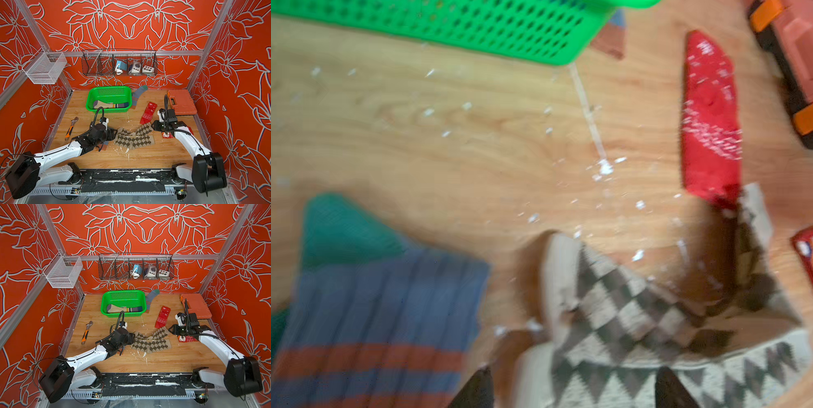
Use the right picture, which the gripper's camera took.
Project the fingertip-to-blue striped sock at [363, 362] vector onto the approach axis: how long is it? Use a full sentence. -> In the pointing direction, the distance still to close between the jaws and the blue striped sock at [363, 362] is 2.1 centimeters.
